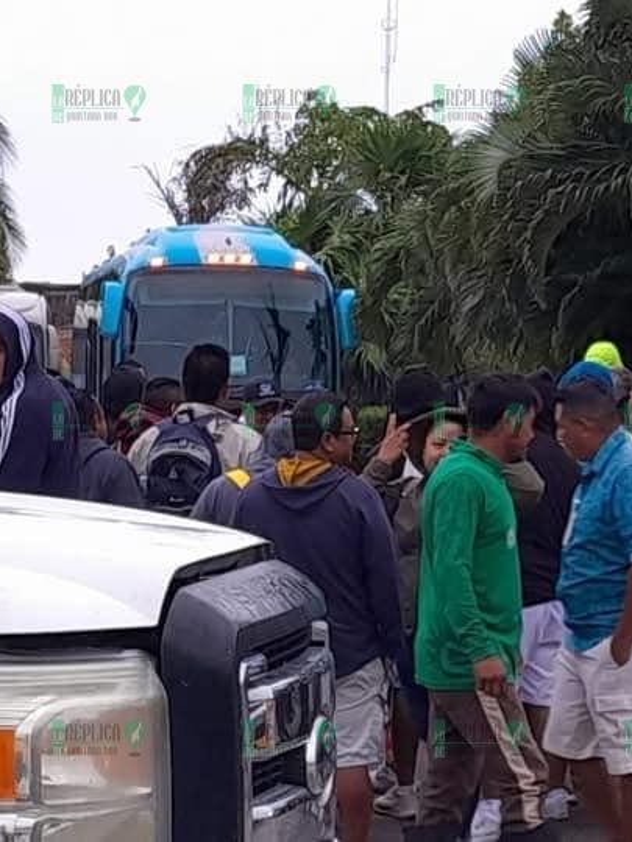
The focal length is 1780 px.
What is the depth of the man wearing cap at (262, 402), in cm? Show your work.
Edges: (261, 378), (261, 433)
True span ≈ 31.6 cm
Span in pixels = 433 - 378 = 55 px
Depth = focal length × true span / span in pixels = 1780 × 31.6 / 55 = 1022.7 cm
